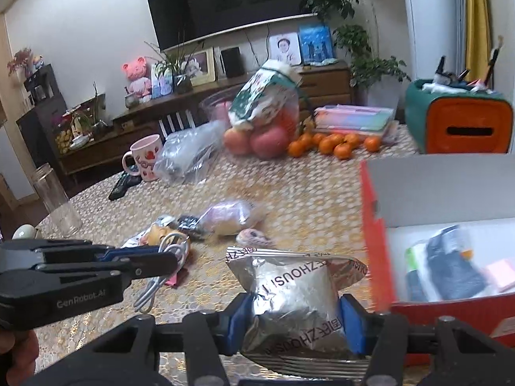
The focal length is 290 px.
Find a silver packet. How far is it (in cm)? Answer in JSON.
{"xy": [295, 288], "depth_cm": 13.3}
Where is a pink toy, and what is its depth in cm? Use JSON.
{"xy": [136, 70], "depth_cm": 175.3}
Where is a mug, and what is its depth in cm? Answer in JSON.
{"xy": [144, 151], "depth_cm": 61.9}
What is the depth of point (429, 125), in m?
0.438
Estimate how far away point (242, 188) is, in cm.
55.2
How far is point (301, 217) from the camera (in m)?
0.450
